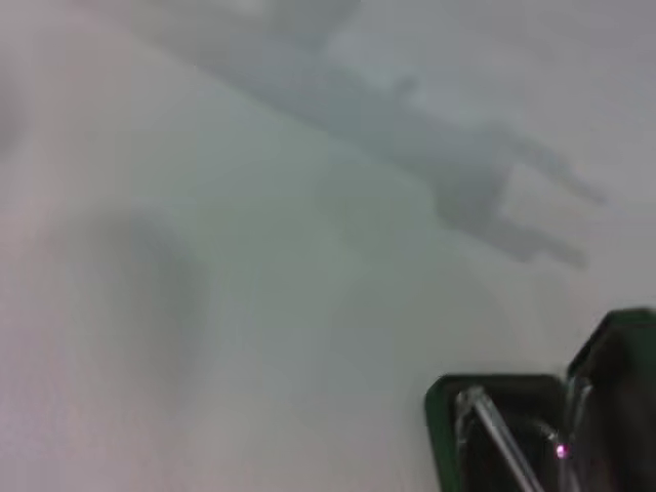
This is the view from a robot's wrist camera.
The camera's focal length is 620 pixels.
- the point at (21, 478)/the point at (320, 461) closer to camera: The point at (21, 478)
- the point at (353, 341) z distance from camera: 28cm
- the point at (118, 194) depth (from camera): 29cm
